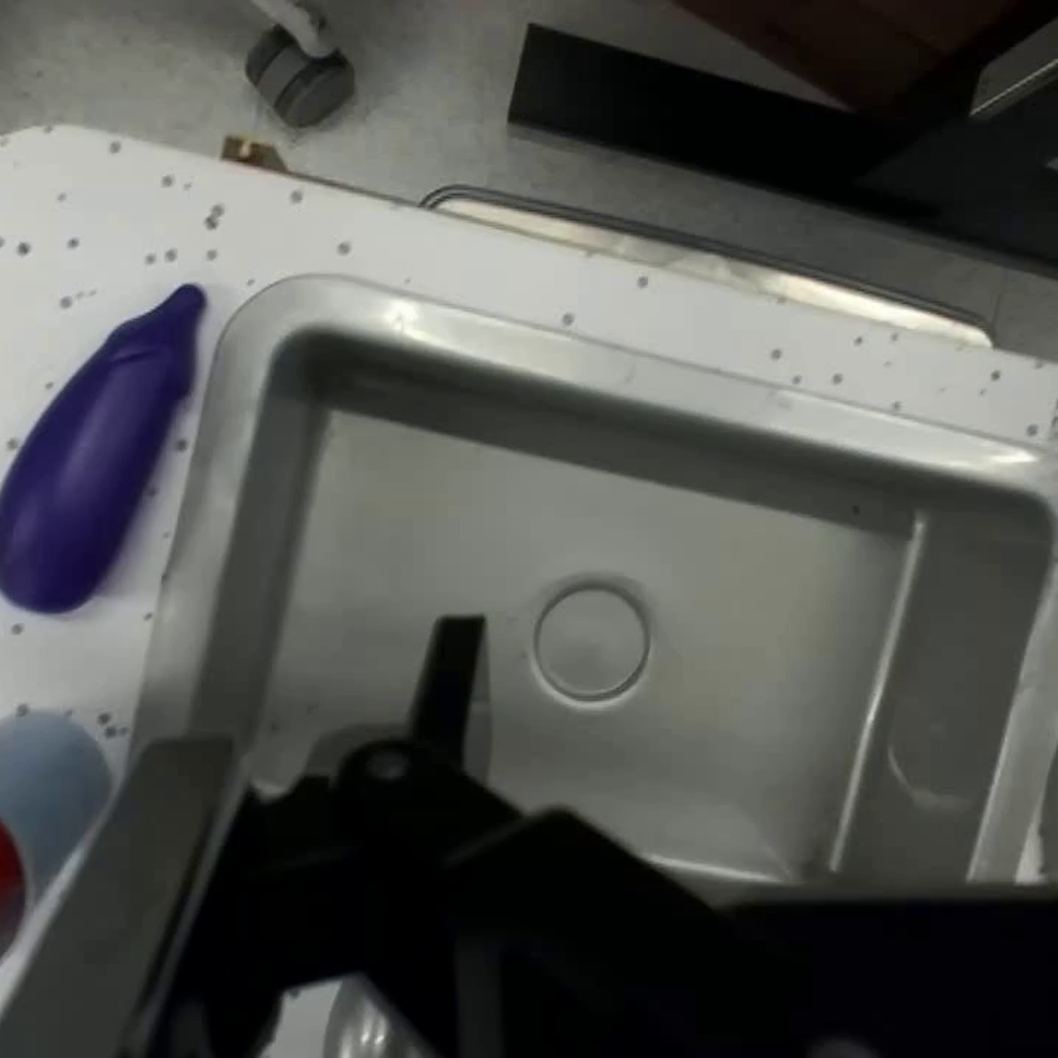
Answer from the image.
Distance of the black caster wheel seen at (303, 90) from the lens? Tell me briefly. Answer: I'd estimate 741 mm.
